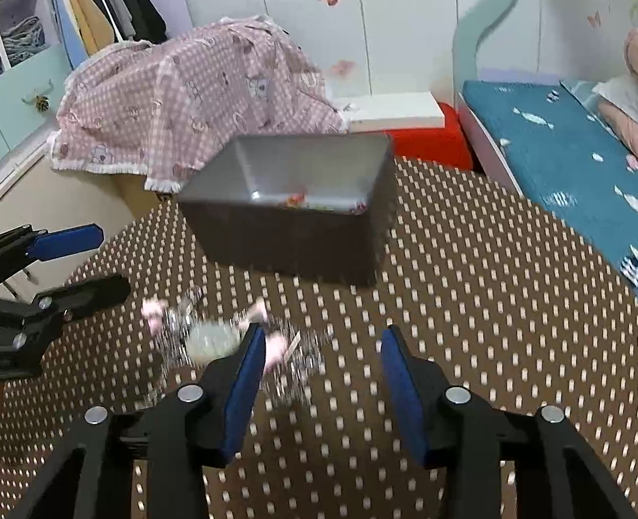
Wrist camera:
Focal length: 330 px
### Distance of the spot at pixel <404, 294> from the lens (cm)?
21.1 centimetres

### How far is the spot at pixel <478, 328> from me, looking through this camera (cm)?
18.2 centimetres

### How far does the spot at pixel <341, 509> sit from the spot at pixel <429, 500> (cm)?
4.3 centimetres

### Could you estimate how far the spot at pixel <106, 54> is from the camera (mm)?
792 millimetres

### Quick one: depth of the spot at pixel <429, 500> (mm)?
121 millimetres

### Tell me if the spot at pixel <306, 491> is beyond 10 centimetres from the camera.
yes

